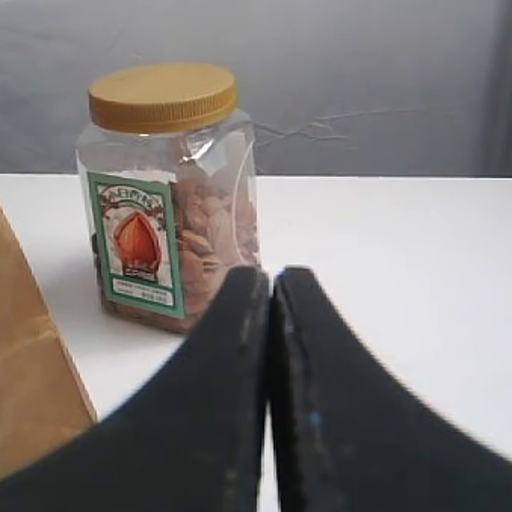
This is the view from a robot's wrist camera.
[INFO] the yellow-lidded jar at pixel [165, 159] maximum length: 18.5 centimetres
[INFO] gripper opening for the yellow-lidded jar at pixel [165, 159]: 11.6 centimetres
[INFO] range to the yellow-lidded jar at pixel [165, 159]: 47.0 centimetres
